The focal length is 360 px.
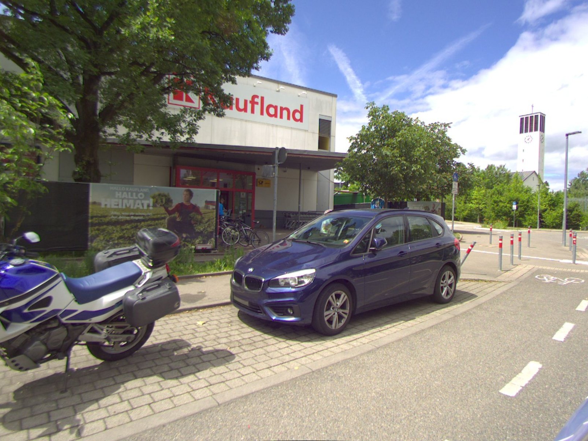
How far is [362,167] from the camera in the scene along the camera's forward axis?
1770cm

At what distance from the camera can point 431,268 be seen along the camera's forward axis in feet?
19.3

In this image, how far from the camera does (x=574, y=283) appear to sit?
308 inches

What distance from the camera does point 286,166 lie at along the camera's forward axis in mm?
26438

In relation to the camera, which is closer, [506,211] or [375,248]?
[375,248]

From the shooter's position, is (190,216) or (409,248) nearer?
(409,248)

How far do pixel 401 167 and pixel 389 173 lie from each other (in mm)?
973

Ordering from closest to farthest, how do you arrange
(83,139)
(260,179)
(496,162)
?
(83,139)
(260,179)
(496,162)

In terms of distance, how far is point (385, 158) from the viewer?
16.6 metres

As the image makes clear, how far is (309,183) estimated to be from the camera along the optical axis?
28.0 m

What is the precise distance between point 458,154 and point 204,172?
18.0 metres

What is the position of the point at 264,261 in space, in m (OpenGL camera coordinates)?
(-0.39, -0.52, -4.83)

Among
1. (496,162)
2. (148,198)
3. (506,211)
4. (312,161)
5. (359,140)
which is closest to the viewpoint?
(148,198)

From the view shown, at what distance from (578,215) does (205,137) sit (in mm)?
43270

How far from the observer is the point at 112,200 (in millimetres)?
10433

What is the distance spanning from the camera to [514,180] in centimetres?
5014

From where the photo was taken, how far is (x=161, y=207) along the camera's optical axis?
11.0 meters

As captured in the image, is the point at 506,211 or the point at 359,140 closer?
the point at 359,140

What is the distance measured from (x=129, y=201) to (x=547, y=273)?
1150 cm

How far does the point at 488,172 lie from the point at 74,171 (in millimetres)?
61750

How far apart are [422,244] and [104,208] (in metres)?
8.68

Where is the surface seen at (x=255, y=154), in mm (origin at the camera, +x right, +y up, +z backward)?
(-2261, 3788, -21676)

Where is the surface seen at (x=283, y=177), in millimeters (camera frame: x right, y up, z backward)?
(-736, 3044, -26967)
